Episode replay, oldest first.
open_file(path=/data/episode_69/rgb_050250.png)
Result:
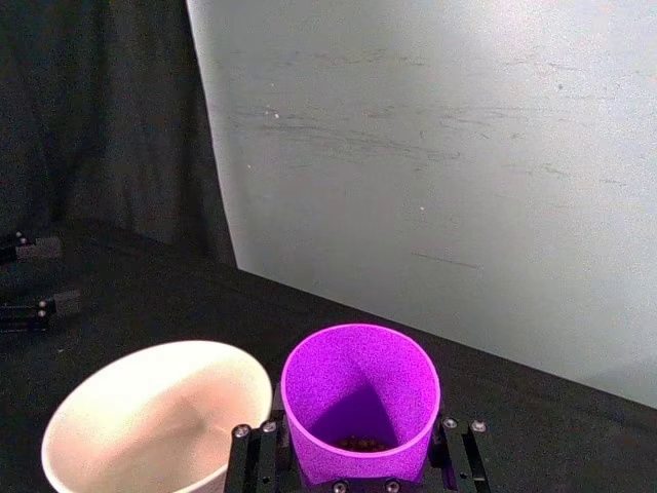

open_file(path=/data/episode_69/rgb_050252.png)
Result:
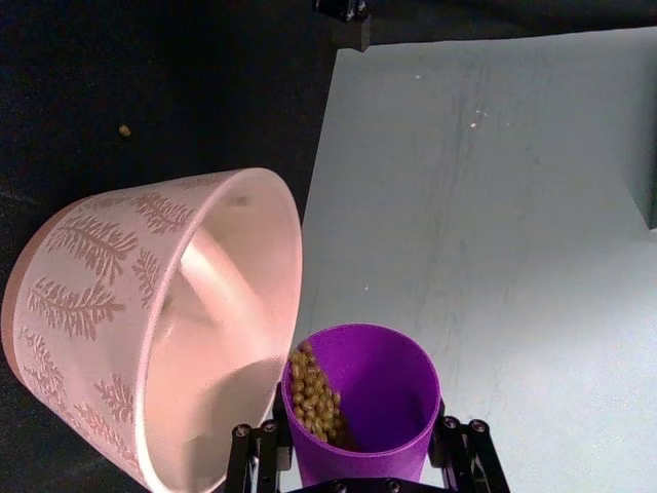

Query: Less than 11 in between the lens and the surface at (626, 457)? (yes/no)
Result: no
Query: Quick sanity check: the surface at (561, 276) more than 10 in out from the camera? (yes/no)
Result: yes
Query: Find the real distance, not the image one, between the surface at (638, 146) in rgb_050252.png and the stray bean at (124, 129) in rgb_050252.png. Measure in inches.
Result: About 30 in, straight-line.
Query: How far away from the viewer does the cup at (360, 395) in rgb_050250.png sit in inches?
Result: It's about 6 in away.
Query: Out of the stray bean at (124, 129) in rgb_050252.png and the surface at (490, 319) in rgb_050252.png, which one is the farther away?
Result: That would be the surface at (490, 319) in rgb_050252.png.
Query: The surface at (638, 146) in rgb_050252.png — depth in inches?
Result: Around 26 in.
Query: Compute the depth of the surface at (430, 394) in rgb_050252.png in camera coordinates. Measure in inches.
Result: That's 6 in.
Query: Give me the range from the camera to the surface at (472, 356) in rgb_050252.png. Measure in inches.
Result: 26 in, roughly.
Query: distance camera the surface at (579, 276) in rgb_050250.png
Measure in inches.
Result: Estimated at 24 in.
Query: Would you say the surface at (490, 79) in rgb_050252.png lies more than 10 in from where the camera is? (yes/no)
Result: yes
